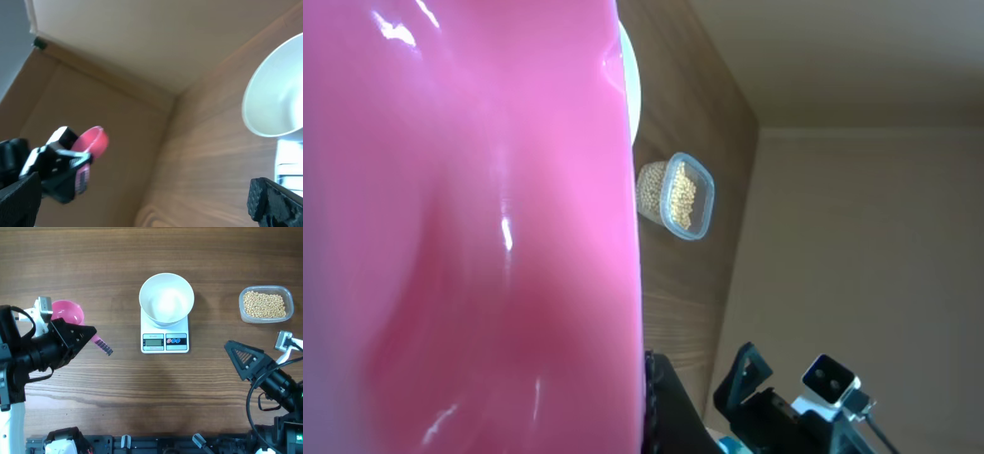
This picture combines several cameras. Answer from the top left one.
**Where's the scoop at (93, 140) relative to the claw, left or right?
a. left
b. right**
a. left

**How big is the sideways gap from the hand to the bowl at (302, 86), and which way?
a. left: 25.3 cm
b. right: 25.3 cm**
b. right: 25.3 cm

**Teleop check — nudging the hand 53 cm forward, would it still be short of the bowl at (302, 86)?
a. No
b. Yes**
a. No

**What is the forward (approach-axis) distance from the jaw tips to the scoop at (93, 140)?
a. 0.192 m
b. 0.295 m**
b. 0.295 m

